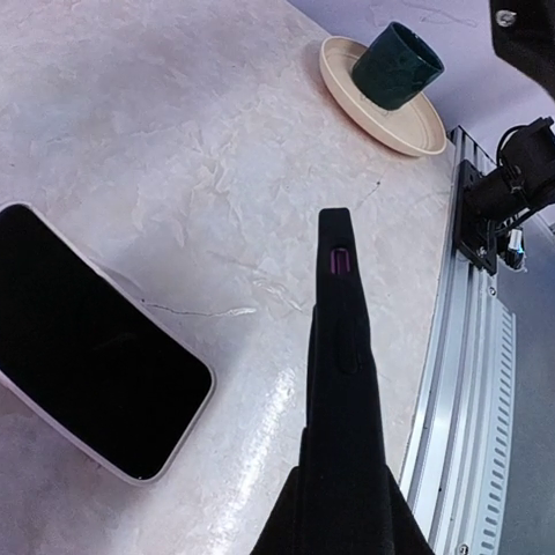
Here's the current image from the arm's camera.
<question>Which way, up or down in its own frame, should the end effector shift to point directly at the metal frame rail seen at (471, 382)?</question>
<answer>Go down.</answer>
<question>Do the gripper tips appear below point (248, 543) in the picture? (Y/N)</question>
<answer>N.</answer>
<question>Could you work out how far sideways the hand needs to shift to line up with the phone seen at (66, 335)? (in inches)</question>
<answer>Something like 4.9 inches left.</answer>
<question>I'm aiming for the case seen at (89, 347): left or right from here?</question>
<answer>Going by the photo, left.</answer>
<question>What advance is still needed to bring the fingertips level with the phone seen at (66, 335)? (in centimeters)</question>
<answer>About 7.2 centimeters, forward only.</answer>
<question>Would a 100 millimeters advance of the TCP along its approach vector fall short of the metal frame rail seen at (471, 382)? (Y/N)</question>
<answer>Y</answer>
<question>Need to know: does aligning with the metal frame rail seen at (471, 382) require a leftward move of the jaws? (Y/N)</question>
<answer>N</answer>
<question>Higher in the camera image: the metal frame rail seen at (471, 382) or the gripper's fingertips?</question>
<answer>The metal frame rail seen at (471, 382) is higher in the camera image.</answer>
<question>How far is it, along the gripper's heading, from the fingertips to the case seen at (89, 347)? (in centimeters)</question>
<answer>Approx. 7.4 centimeters.</answer>
